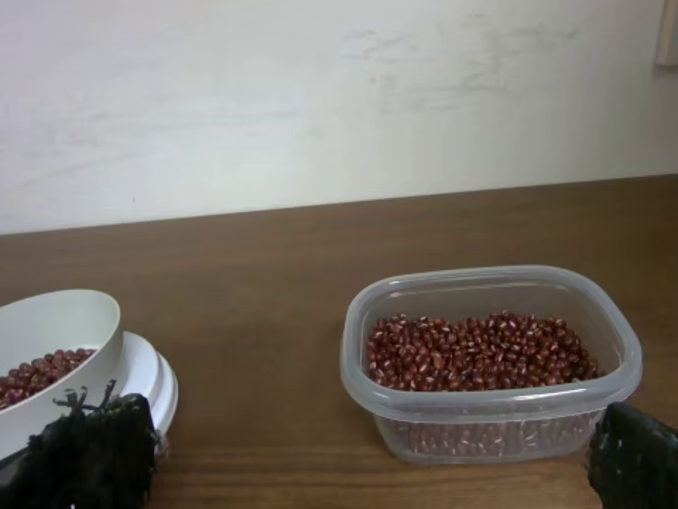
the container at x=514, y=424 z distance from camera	23.4 cm.
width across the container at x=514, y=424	15.4 cm.
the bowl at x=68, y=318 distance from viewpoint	32.3 cm.
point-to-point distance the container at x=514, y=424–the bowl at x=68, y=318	30.7 cm.
